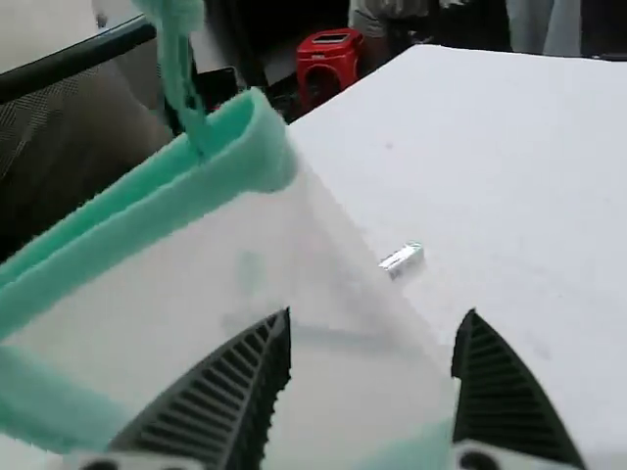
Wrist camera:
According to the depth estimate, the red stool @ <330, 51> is 198 centimeters from the camera.
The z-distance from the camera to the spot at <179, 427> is 9 centimeters.
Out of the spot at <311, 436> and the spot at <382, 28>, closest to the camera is the spot at <311, 436>.
